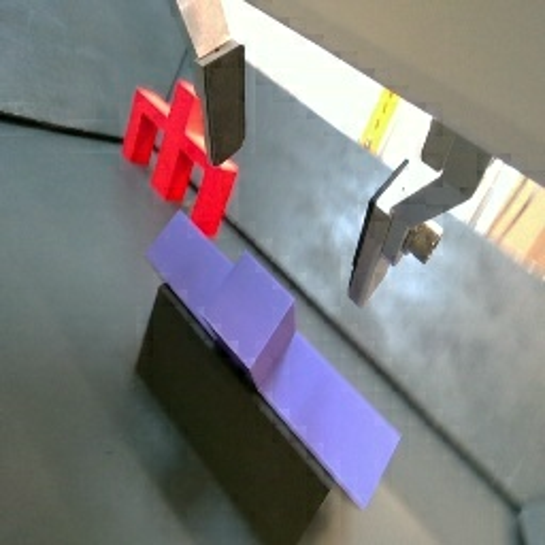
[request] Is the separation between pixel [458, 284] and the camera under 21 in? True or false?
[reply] True
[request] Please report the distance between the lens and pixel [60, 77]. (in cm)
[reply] Around 38.1 cm
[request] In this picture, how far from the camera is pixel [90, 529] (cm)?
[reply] Around 13.9 cm
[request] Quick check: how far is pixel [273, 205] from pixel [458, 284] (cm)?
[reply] Around 23.7 cm
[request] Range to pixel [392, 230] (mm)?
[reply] Around 105 mm
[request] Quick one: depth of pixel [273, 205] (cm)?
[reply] Around 44.7 cm
